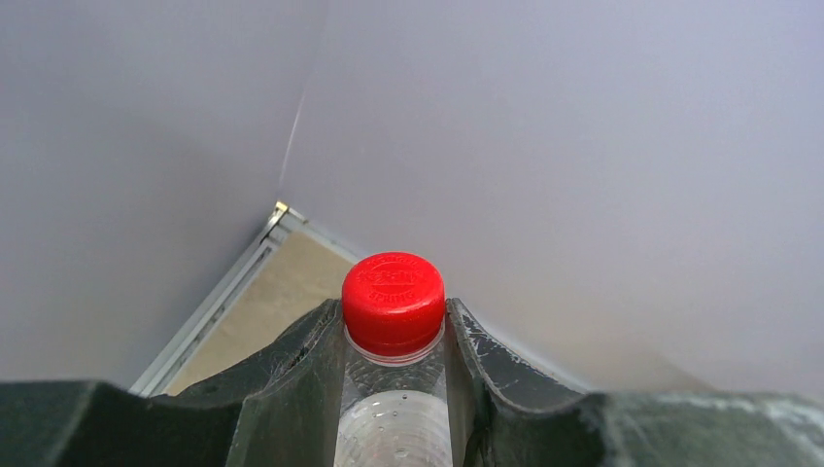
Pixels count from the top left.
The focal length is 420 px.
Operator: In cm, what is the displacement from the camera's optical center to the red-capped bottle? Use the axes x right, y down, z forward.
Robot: (-1.0, 7.4, 16.2)
